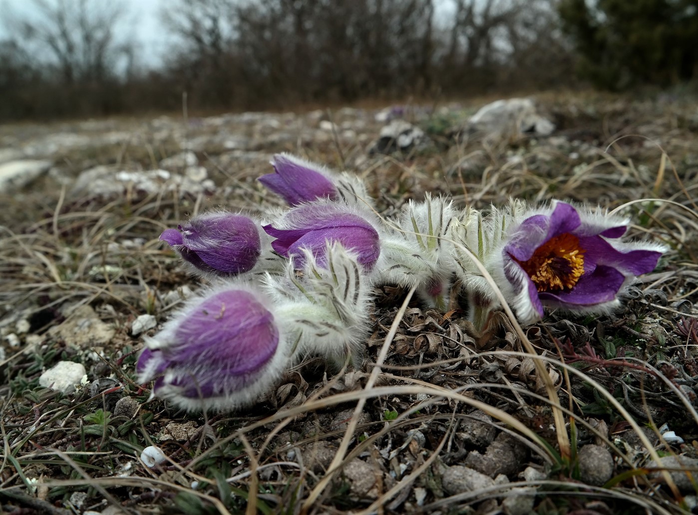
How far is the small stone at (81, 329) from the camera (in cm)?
23.3
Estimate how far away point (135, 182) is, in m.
0.391
